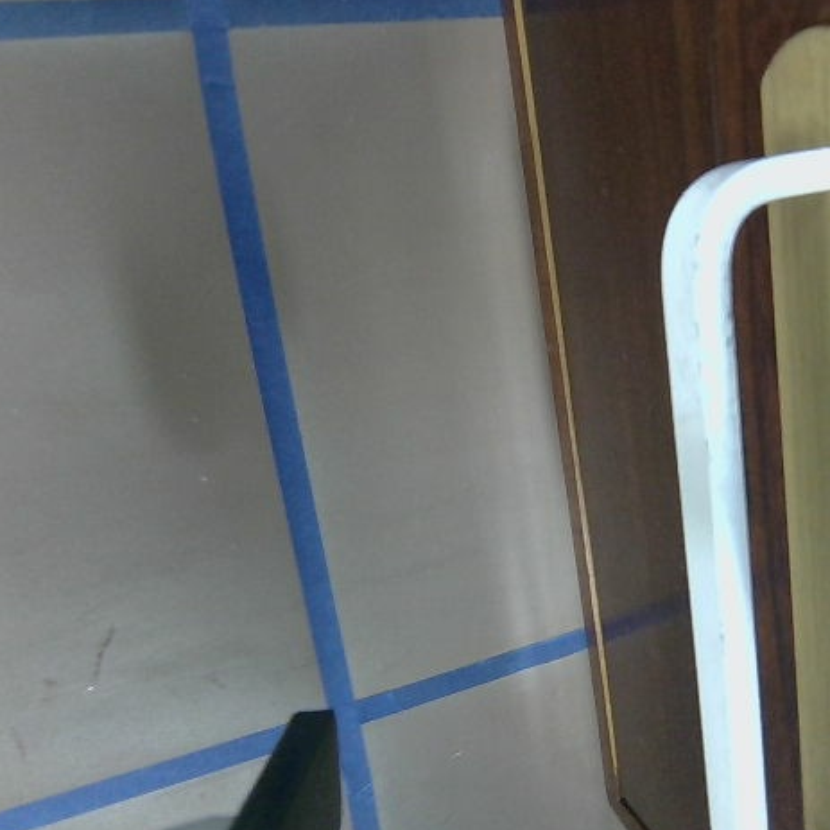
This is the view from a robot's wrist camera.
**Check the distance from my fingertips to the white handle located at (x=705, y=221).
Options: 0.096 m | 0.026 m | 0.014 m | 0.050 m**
0.096 m

